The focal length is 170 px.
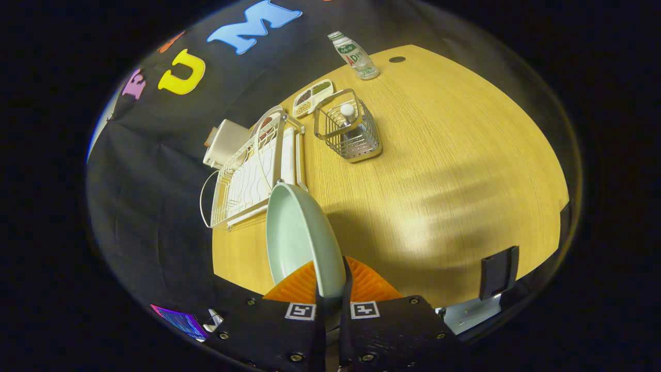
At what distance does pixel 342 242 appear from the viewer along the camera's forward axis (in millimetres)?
249

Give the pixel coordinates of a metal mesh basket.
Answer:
(350, 132)

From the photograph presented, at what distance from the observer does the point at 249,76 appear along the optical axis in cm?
48.9

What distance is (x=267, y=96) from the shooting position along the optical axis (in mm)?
625

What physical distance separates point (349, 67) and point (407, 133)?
46.0 cm

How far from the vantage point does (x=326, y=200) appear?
0.300m

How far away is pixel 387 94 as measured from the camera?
0.310 metres

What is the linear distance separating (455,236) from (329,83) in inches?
21.68

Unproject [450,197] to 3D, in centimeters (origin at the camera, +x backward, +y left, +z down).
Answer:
(-18.0, -14.7, 0.6)

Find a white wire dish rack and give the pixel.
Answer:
[247, 175]

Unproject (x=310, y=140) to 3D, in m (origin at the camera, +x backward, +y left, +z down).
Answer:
(-0.401, 0.062, -0.149)

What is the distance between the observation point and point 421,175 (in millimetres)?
214

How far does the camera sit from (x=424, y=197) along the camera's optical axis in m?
0.201

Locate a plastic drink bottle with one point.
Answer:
(356, 56)

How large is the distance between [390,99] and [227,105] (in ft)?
2.474

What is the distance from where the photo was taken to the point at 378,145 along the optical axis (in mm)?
253

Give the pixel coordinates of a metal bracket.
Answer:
(499, 270)

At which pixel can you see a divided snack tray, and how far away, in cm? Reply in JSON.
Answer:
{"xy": [313, 97], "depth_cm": 43.9}

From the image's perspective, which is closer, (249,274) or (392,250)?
(392,250)

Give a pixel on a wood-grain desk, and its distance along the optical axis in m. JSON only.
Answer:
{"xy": [439, 170], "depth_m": 0.200}

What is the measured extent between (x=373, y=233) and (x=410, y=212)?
0.061m

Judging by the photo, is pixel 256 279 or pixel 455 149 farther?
pixel 256 279
